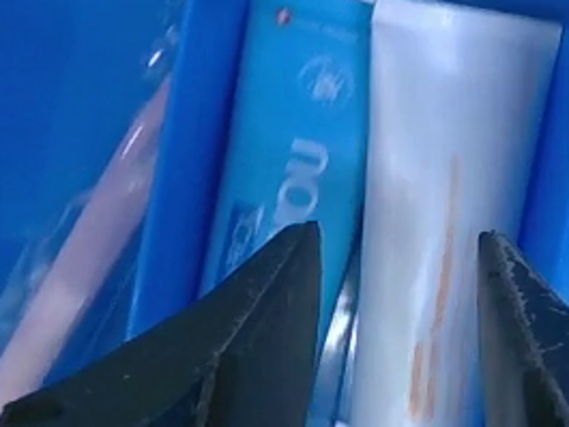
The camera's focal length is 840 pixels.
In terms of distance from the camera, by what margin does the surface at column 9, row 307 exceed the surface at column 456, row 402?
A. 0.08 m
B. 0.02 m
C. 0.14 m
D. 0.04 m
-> D
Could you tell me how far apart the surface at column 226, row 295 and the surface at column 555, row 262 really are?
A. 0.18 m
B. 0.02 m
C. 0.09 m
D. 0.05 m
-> C
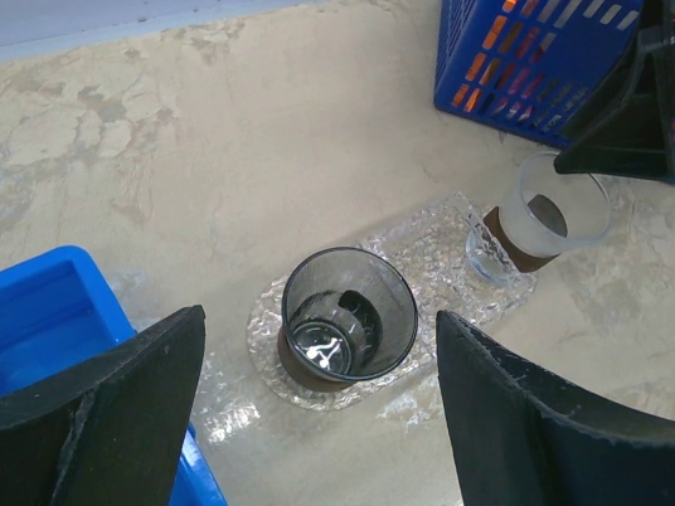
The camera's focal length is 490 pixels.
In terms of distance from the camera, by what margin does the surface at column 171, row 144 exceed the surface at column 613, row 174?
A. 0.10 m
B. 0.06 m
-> A
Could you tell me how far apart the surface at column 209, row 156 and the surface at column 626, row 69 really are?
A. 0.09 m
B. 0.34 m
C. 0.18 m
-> B
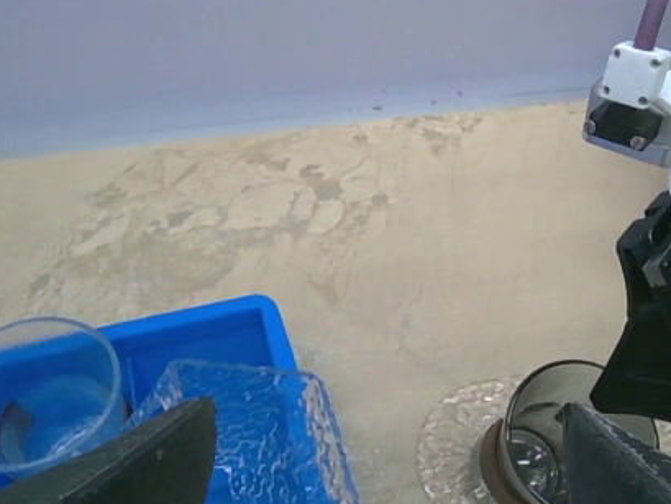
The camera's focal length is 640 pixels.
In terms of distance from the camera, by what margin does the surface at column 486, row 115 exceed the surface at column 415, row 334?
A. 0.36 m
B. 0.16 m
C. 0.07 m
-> B
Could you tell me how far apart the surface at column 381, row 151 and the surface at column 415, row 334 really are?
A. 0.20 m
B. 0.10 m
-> A
